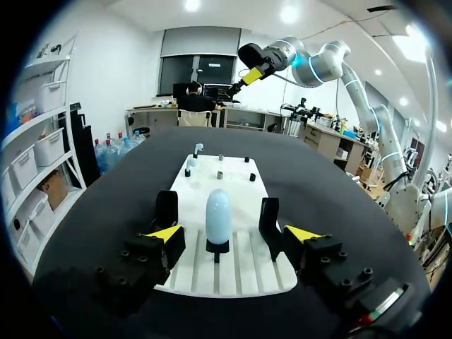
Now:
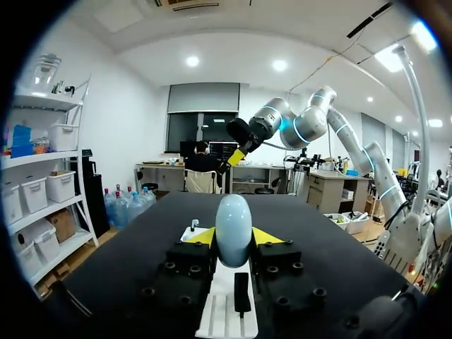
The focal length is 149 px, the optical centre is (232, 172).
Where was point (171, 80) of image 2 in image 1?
[166, 24]
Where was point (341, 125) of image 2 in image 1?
[351, 79]
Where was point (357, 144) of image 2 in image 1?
[366, 101]
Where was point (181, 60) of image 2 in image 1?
[179, 4]
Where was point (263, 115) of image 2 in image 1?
[278, 46]
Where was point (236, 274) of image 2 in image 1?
[264, 199]
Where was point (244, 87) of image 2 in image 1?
[246, 33]
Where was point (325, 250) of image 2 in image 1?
[336, 191]
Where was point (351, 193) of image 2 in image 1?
[345, 153]
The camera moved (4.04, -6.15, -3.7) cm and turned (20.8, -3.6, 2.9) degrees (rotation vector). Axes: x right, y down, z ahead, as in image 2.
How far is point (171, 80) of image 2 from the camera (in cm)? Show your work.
Match in image 1: (166, 24)
Lens distortion: too large to triangulate
Depth by eye ≈ 249.5 cm
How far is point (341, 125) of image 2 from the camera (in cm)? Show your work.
Match in image 1: (351, 79)
Lens distortion: too large to triangulate
Depth by eye ≈ 55.9 cm
